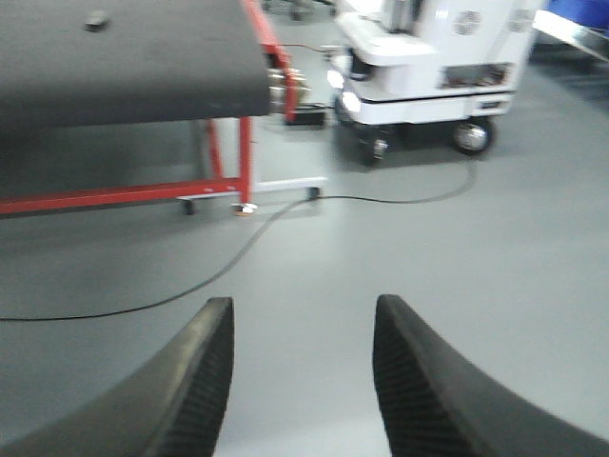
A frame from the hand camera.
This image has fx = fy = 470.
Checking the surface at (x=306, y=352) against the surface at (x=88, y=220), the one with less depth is the surface at (x=306, y=352).
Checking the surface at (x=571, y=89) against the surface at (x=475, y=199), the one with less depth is the surface at (x=475, y=199).
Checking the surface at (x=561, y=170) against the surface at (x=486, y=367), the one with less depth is the surface at (x=486, y=367).
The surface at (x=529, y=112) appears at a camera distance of 2.69 m.
